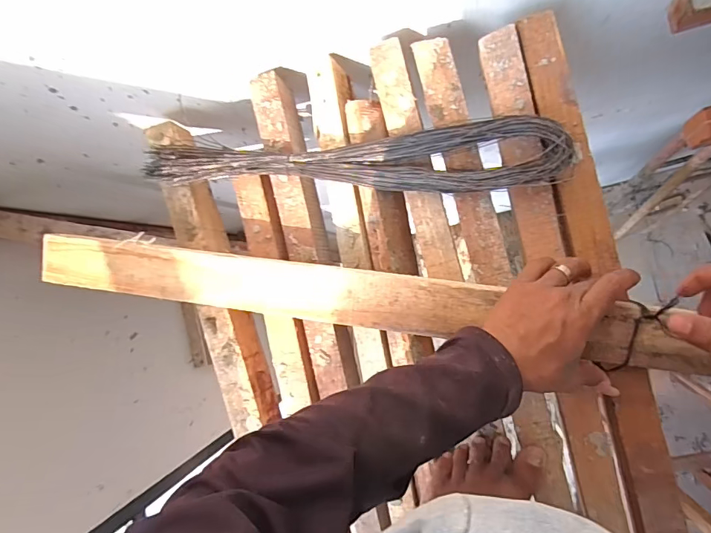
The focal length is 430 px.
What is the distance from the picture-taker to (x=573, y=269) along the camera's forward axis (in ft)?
1.21

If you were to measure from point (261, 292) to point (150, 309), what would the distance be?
70.3 cm

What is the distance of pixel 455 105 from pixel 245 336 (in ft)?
1.19

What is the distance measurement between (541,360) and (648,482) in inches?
7.89

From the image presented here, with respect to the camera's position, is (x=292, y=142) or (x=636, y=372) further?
(x=292, y=142)

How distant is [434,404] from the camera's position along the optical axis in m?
0.31

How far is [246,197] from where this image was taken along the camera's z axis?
0.52 meters

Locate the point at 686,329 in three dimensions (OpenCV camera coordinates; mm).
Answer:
(248, 47, 300)

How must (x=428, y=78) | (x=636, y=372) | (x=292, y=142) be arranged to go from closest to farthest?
(x=636, y=372) < (x=428, y=78) < (x=292, y=142)

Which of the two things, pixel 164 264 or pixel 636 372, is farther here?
pixel 164 264

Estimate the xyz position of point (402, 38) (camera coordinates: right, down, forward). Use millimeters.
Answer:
(54, -258, 484)

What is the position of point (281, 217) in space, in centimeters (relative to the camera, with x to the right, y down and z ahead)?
(-8.3, -5.8, 51.0)

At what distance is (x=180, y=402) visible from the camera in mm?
1149

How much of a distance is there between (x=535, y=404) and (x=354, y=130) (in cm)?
36.0

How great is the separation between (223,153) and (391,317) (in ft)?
0.89

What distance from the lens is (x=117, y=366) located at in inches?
39.91

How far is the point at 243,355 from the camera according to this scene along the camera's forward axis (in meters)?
0.52

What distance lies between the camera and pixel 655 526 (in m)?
0.40

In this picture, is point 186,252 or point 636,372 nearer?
point 636,372

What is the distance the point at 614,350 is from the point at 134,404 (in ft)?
3.37

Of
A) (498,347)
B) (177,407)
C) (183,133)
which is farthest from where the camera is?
(177,407)

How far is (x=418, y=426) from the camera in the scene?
11.80 inches

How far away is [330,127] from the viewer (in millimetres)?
504
